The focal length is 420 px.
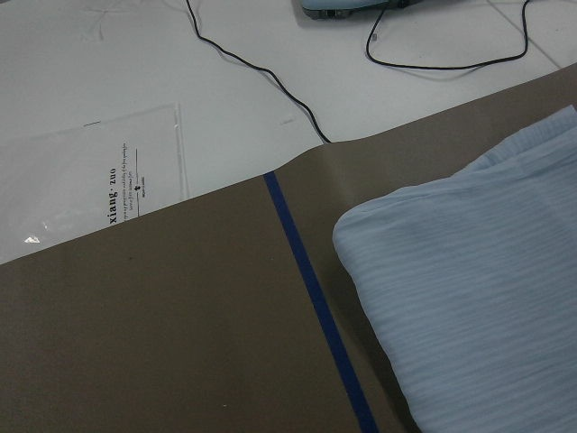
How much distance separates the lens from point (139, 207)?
50.6 cm

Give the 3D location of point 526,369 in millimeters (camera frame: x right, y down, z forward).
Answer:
(150, 95, 264)

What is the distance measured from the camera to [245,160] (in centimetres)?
52.6

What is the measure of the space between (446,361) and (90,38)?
73.8 centimetres

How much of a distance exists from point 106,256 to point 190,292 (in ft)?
0.282

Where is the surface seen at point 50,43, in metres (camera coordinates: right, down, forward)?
(-0.410, -0.301, 0.716)

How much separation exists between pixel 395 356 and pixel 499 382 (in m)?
0.065

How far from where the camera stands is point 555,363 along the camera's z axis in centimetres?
26.6

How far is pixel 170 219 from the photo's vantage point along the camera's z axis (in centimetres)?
36.6

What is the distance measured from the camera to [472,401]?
0.254m

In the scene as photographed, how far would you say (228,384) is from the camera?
0.948ft

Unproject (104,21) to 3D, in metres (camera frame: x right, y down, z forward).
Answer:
(-0.323, -0.345, 0.730)

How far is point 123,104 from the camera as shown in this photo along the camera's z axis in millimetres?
610

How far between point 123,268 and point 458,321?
261 millimetres

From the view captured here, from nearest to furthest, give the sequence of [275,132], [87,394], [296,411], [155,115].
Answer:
[296,411]
[87,394]
[275,132]
[155,115]

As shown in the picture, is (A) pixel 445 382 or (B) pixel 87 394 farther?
(B) pixel 87 394

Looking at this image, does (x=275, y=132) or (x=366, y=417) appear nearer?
(x=366, y=417)

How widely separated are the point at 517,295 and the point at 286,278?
16.5 cm

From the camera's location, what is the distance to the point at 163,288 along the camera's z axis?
333 mm

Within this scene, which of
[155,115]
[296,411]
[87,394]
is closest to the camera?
[296,411]

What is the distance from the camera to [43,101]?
0.635m

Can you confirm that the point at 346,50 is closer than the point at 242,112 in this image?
No
